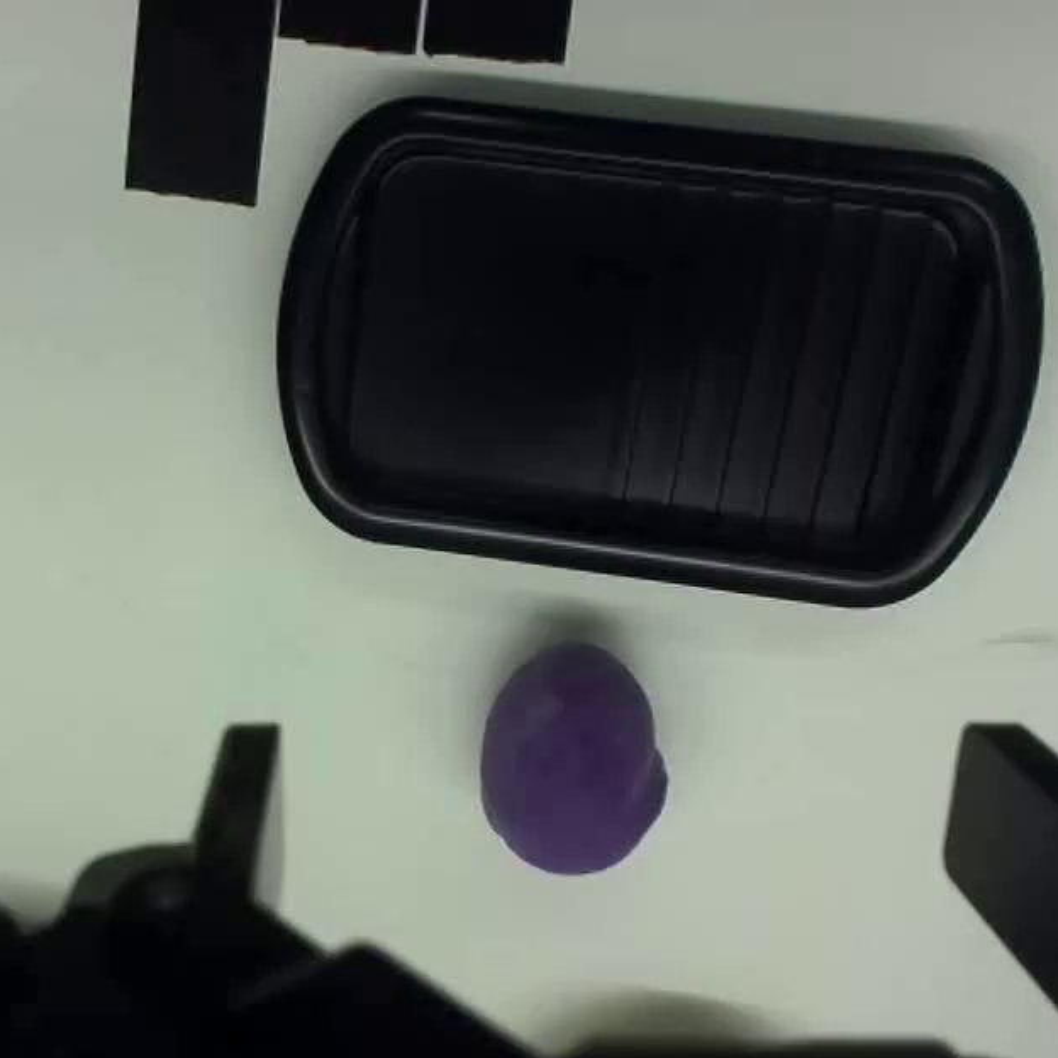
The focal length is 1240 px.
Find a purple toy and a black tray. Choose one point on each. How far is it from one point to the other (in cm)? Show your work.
Purple toy: pixel (573, 760), depth ~ 44.6 cm
Black tray: pixel (1004, 339), depth ~ 42.5 cm
Difference in the image plane ~ 20.5 cm
Depth difference = 44.6 - 42.5 = 2.1 cm
Straight-line distance = sqrt(difference in the image plane**2 + depth difference**2) = sqrt(20.5**2 + 2.1**2) = 20.6 cm
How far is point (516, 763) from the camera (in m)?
0.457
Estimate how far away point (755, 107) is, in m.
0.435
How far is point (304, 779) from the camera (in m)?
0.525
